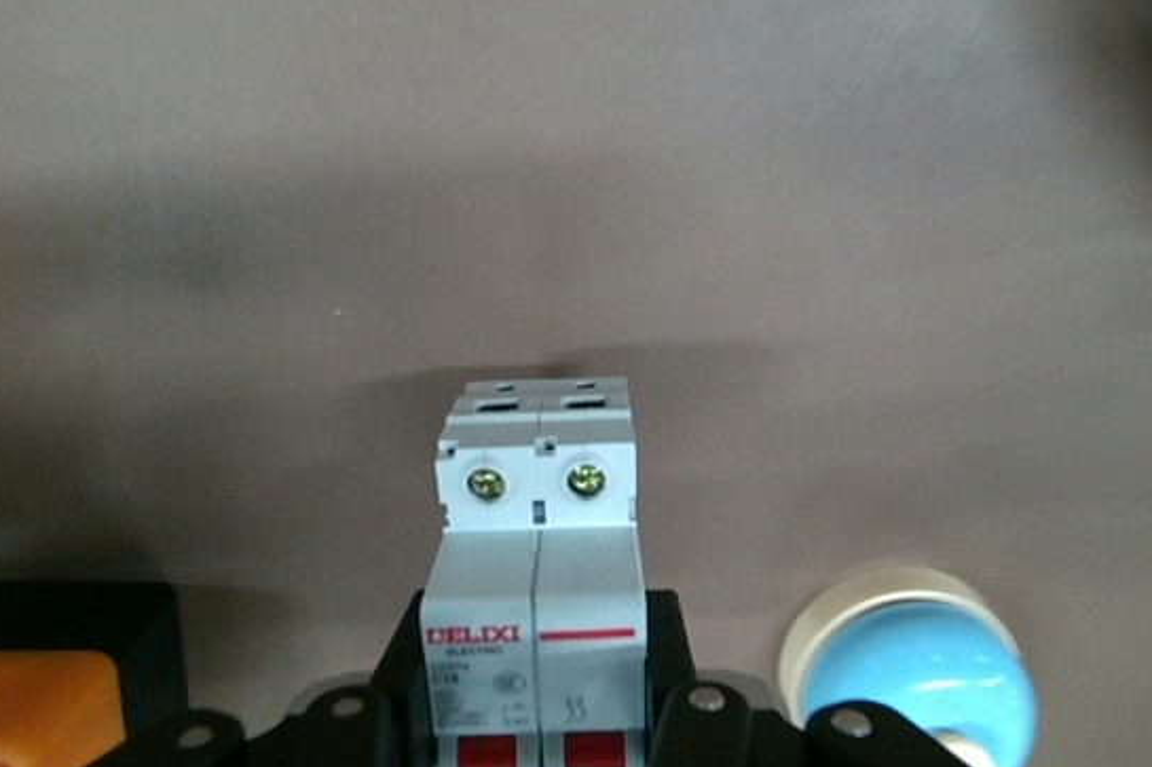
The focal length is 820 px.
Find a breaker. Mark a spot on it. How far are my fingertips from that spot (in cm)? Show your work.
Where the fingertips would meet: pixel (545, 632), depth: about 16.4 cm
Breaker: pixel (535, 594), depth: about 13.2 cm
Forward = object depth - fingertip depth = 13.2 - 16.4 = -3.2 cm
Right of the fingertips: about 0.1 cm
Down from the fingertips: about -1.8 cm
Straight-line distance = sqrt(forward^2 + right^2 + down^2) = sqrt((-3.2)^2 + 0.1^2 + (-1.8)^2) = 3.7 cm
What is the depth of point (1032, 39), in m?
0.193
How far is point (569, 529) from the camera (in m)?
0.147
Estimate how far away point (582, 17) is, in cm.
19.1
